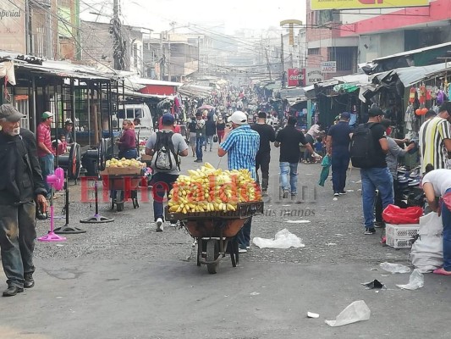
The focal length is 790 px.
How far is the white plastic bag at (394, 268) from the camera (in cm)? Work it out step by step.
Opposite edges: (379, 266), (410, 270)
Physical size ≈ 36.7 cm
Apparent size = √((410 − 379)² + (270 − 266)²) = 31 px
Depth = focal length × physical size ÷ apparent size = 790 × 36.7 ÷ 31 = 935.3 cm
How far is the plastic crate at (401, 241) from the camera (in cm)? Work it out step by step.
Opposite edges: (385, 240), (416, 238)
Physical size ≈ 41.5 cm
Apparent size = √((416 − 385)² + (240 − 238)²) = 31 px
Depth = focal length × physical size ÷ apparent size = 790 × 41.5 ÷ 31 = 1057.6 cm
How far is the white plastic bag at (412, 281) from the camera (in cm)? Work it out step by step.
Opposite edges: (400, 288), (420, 271)
Physical size ≈ 28.0 cm
Apparent size = √((420 − 400)² + (288 − 271)²) = 26 px
Depth = focal length × physical size ÷ apparent size = 790 × 28.0 ÷ 26 = 850.8 cm
